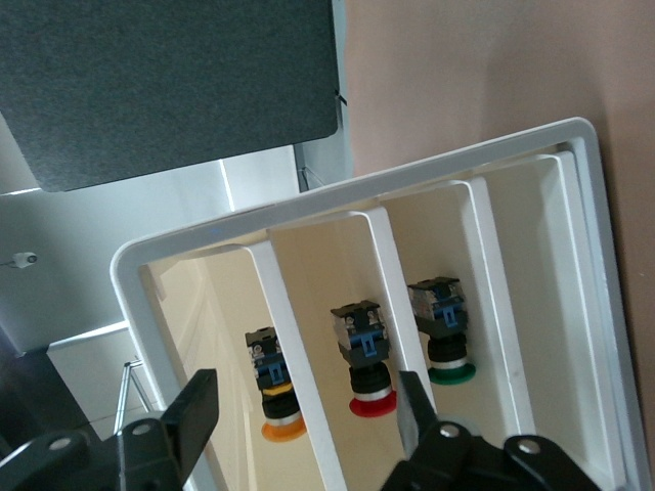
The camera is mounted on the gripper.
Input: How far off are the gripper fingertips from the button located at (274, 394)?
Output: The gap is 4.9 in.
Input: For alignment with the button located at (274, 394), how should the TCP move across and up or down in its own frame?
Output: It's 1.1 in to the left and 1.9 in down.
